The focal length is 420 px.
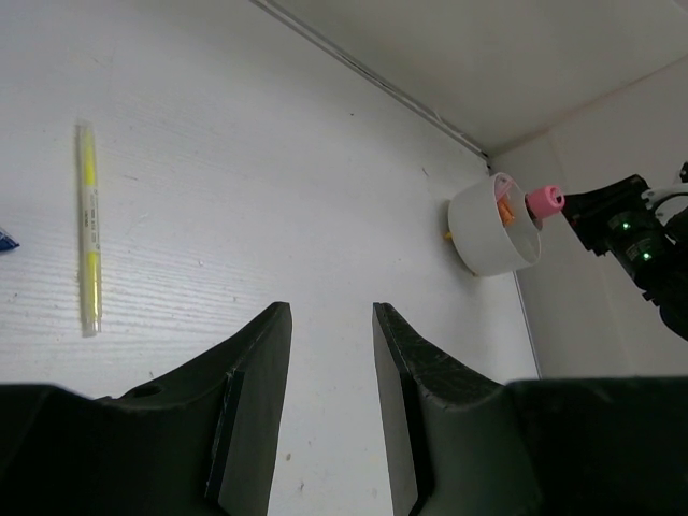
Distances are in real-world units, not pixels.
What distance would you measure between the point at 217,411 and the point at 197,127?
0.357m

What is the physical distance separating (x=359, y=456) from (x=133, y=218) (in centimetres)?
28.8

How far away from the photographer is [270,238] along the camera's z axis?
39.7cm

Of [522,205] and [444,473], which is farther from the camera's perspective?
[522,205]

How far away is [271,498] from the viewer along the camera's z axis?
0.320 metres

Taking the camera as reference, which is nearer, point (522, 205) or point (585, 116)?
point (522, 205)

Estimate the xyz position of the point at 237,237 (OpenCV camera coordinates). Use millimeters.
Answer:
(-97, -24, 371)

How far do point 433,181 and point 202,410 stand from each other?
0.663 m

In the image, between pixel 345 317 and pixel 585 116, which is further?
pixel 585 116

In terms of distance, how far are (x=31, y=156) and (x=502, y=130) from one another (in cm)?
83.1

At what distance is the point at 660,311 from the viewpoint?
1.480 ft

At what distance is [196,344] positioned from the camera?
314mm

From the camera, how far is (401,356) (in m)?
0.093

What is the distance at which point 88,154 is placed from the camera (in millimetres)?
295

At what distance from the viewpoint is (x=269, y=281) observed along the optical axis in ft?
1.250

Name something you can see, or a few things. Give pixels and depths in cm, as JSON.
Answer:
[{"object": "cup", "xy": [489, 230], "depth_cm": 59.2}, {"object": "yellow pen", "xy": [89, 230], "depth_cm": 28.2}]

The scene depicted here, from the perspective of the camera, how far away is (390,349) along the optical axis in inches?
3.86

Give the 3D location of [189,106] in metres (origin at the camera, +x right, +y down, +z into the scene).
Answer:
(-0.141, -0.141, 0.375)
